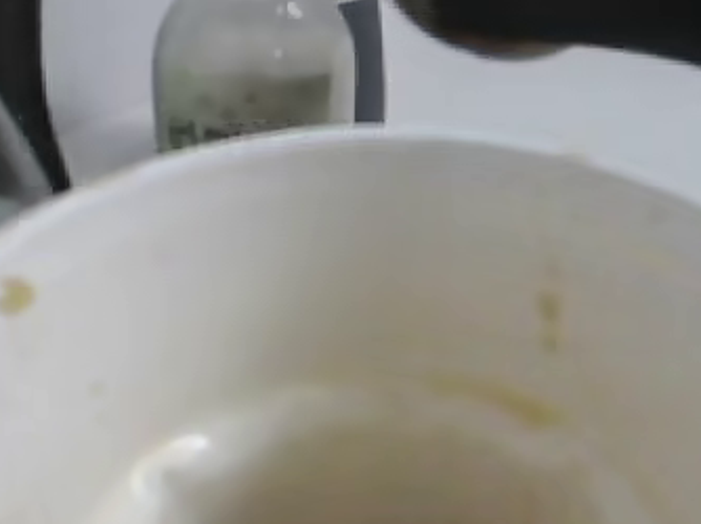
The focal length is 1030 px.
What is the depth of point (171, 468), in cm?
9.4
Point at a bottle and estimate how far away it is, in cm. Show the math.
Location: (255, 53)
Edge pixels: (160, 34), (349, 34)
Size in pixels = 349 - 160 = 189 px
True size ≈ 4.9 cm
Depth = focal length · true size / size in pixels = 1030 · 4.9 / 189 = 26.7 cm
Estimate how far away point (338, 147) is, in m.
0.089
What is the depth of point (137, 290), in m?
0.086
